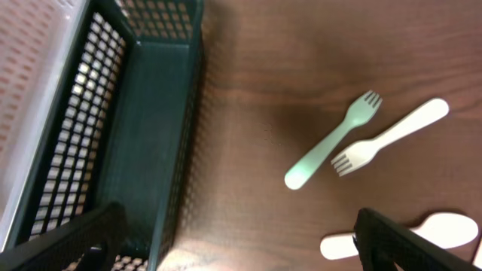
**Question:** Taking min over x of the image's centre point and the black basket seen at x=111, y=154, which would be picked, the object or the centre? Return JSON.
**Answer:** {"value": "the object"}

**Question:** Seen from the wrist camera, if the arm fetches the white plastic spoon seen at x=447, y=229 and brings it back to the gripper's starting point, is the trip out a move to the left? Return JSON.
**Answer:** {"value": "no"}

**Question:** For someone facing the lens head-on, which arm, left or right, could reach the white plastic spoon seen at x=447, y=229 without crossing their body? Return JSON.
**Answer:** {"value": "left"}

